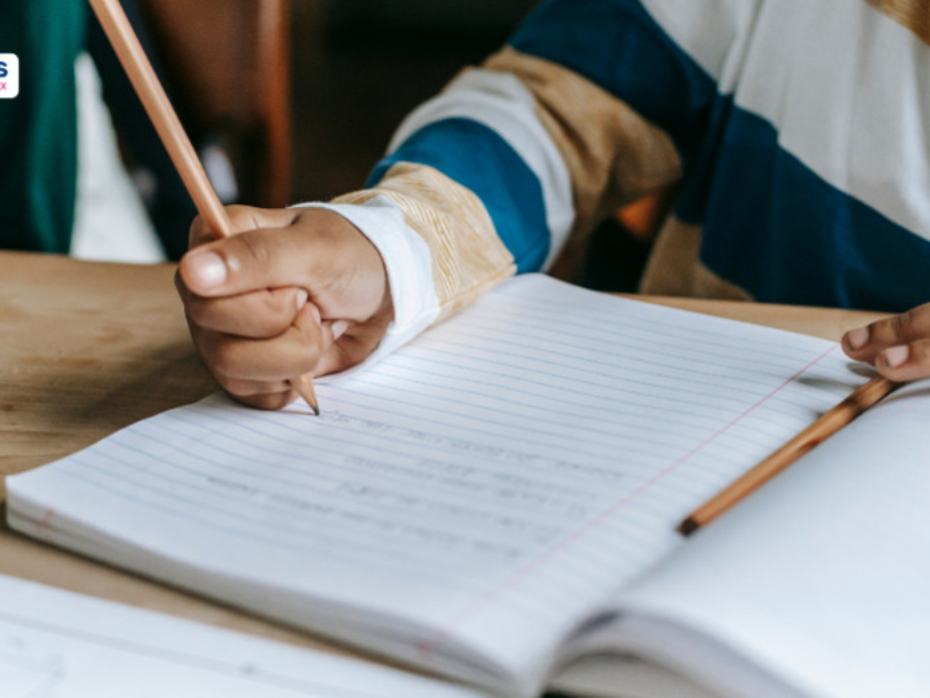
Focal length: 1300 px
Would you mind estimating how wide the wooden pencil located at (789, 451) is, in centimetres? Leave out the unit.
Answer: 0.7
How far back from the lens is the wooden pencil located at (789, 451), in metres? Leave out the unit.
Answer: 0.515
